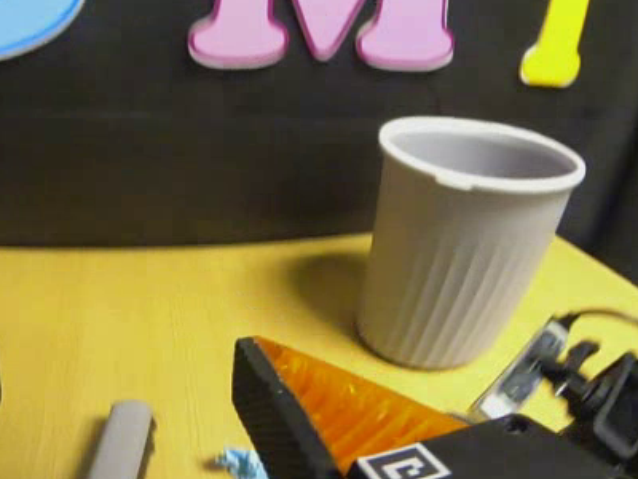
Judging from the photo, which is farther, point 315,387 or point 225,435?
point 225,435

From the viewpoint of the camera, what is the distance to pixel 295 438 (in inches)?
4.18

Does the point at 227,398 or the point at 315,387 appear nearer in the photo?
the point at 315,387

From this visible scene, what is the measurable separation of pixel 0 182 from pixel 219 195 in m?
0.26

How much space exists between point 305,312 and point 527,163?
31.2 centimetres

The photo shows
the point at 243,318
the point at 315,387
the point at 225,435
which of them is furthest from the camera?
the point at 243,318

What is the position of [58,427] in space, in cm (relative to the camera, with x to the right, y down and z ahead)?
(-19.6, 19.4, 37.2)

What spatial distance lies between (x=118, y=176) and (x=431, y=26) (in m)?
0.42

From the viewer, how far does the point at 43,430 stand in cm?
36.5

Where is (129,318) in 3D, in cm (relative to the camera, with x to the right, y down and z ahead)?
(-19.7, 10.4, 52.9)

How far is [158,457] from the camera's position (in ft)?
1.23

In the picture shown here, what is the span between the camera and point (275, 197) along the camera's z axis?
0.64 meters

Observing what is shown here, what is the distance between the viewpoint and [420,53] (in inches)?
22.54

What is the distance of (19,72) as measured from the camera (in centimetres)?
41.4

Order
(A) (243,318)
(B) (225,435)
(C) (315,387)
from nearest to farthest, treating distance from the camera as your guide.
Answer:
(C) (315,387), (B) (225,435), (A) (243,318)

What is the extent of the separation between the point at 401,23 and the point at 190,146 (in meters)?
0.29

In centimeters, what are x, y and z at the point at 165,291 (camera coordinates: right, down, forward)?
(-17.7, 7.3, 58.8)

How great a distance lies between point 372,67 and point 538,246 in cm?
29.5

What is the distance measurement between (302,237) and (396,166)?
26.4 cm

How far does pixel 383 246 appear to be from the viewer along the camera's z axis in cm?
52.4

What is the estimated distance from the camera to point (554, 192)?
43.5 cm

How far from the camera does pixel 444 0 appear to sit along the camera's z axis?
21.44 inches
